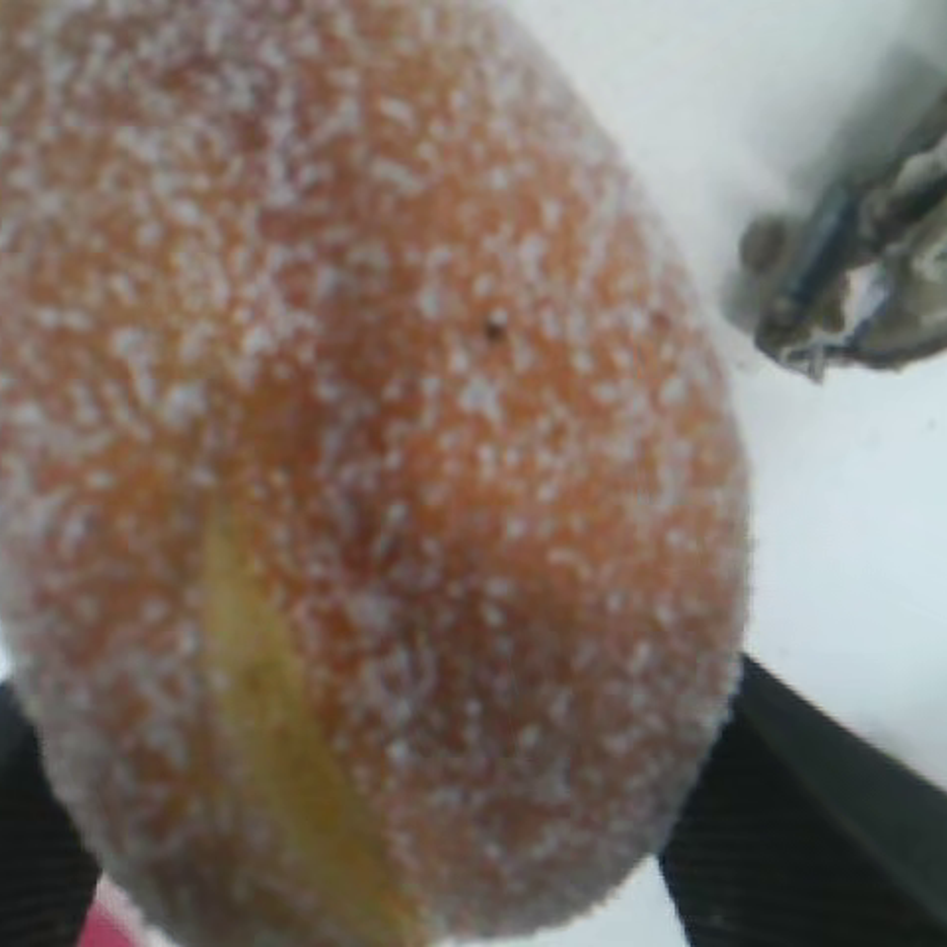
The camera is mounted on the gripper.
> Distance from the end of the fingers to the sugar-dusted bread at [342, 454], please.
The gap between the jaw tips and the sugar-dusted bread at [342, 454] is about 57mm.
